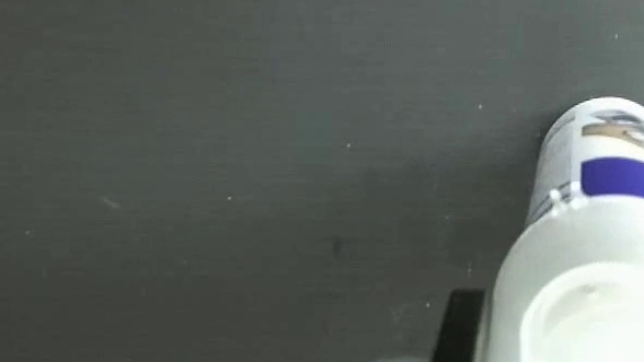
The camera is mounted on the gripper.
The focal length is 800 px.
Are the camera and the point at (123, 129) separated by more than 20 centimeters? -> Yes
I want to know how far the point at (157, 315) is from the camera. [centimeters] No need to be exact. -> Roughly 45 centimeters.
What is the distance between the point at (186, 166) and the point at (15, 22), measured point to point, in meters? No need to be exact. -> Best guess: 0.10 meters.
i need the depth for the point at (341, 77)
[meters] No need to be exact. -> Estimated at 0.38 meters.
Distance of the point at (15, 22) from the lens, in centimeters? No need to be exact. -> Roughly 42 centimeters.
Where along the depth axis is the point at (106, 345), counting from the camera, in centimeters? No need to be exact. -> 46 centimeters from the camera.
